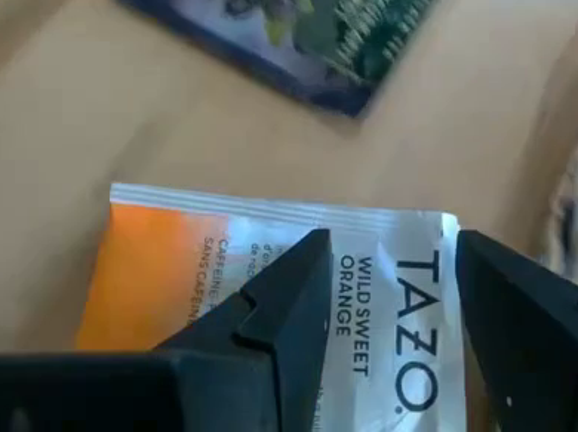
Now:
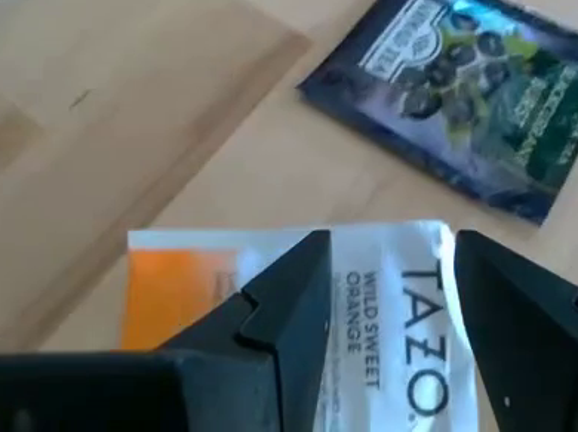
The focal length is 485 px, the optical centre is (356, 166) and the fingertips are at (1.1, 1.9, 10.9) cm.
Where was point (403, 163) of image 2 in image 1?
[222, 64]
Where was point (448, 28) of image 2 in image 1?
out of view
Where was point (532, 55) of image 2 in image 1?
out of view
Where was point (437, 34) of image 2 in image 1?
out of view
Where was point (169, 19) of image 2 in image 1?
out of view
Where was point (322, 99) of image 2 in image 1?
out of view
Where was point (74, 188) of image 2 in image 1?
out of view
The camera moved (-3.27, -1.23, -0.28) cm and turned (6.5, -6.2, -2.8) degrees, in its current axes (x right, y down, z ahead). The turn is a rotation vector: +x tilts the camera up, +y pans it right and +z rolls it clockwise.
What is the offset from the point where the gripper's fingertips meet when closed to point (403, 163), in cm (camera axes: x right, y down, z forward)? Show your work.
Match in image 1: (222, 64)
Lens distortion: small
Without the rotation = (222, 64) rotated by (-6.5, 6.2, 2.8) degrees = (282, 117)
Parallax in x = 282 - 403 = -121 px
Pixels from centre = 282 - 356 = -74 px
Depth = (focal length * move right - pixels from centre * move ahead) / parallax = (485 * (-3.27) - (-74) * (-0.28)) / (-121) = (-1585.95 - 20.72) / (-121) = -1606.67 / (-121) = 13.3 cm
Right of the camera = (x - centre x) * depth / focal length = (403 - 356) * 13.3 / 485 = 1.3 cm
Down from the camera = (y - centre y) * depth / focal length = (163 - 166) * 13.3 / 485 = -0.1 cm
From the fingertips = (right, down, depth) - fingertips = (1.3, -0.1, 13.3) - (1.1, 1.9, 10.9) = (0.2, -2.0, 2.4) cm
Would the fingertips close on that exact spot? no
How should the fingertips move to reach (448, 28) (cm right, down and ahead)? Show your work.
Match in image 1: out of view, so can't triangulate
Depth: about 14.8 cm
Right of the camera = (x - centre x) * depth / focal length = (448 - 356) * 14.8 / 485 = 2.8 cm
Down from the camera = (y - centre y) * depth / focal length = (28 - 166) * 14.8 / 485 = -4.2 cm
From the fingertips = (right, down, depth) - fingertips = (2.8, -4.2, 14.8) - (1.1, 1.9, 10.9) = (1.7, -6.1, 3.9) cm
Would the fingertips close on that exact spot? no
